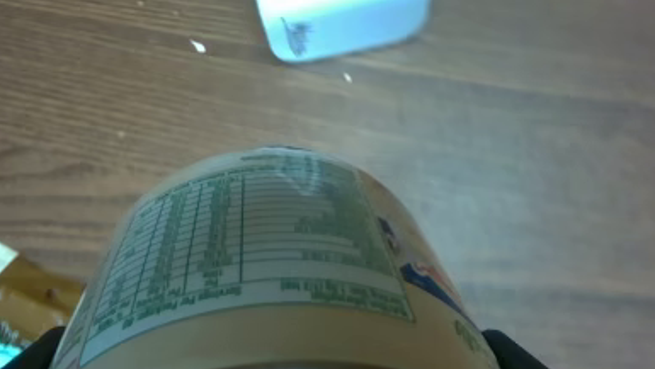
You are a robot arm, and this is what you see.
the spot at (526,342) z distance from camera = 0.30 metres
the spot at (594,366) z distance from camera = 0.30 metres
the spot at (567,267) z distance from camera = 0.31 metres
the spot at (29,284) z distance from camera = 0.31 metres
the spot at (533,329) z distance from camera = 0.30 metres
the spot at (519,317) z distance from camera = 0.30 metres
